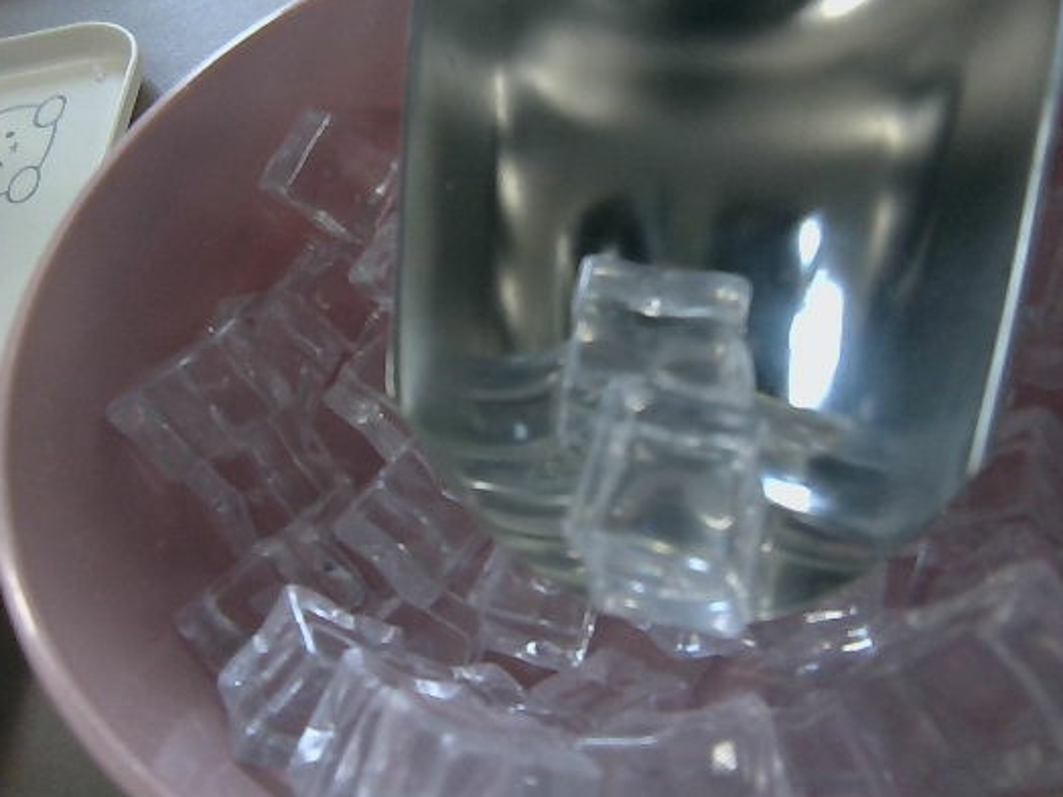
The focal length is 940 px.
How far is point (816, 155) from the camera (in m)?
0.152
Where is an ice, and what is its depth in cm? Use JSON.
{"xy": [704, 793], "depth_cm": 11.9}
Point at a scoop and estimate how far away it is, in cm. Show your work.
Pixel: (782, 76)
Endpoints: (402, 217), (1028, 244)
Apparent size = sqrt((1028 - 402)**2 + (244 - 217)**2) = 627 px
True size ~ 10.5 cm
Distance from the camera = focal length * true size / apparent size = 940 * 10.5 / 627 = 15.7 cm
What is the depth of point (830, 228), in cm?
15.1
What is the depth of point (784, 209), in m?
0.153
